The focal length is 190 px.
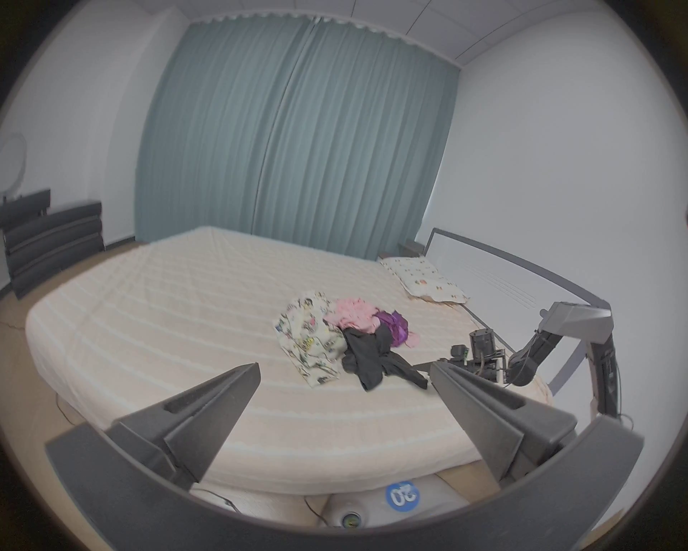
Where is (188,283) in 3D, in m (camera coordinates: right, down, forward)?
(-0.597, 0.030, 0.593)

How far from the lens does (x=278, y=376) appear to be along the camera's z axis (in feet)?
1.29

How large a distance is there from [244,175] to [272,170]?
283mm

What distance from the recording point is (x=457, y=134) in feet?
4.57

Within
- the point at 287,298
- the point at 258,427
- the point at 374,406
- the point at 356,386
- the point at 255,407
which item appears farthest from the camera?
the point at 287,298

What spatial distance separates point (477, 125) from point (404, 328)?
6.015 feet

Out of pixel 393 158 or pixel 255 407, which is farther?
pixel 393 158

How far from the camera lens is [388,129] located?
150.7 centimetres

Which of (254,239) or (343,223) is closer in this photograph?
(254,239)

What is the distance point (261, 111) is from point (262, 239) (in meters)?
1.27

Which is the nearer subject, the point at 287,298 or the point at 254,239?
the point at 287,298

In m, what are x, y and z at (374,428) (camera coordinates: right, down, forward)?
(0.067, 0.328, 0.325)

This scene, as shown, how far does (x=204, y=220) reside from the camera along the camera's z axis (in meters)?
1.64

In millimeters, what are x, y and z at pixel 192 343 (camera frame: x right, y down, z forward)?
(-387, 176, 382)

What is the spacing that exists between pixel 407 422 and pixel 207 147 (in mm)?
2419

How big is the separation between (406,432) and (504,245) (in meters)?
1.14

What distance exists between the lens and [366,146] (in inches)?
61.55

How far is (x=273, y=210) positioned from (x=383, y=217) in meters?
1.12

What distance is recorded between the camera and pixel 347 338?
50.8 cm

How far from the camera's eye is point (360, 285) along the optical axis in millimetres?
1056

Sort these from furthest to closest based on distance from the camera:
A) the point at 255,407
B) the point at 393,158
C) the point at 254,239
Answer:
the point at 393,158 → the point at 254,239 → the point at 255,407

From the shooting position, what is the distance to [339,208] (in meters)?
1.77

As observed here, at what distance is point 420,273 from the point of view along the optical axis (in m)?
1.28
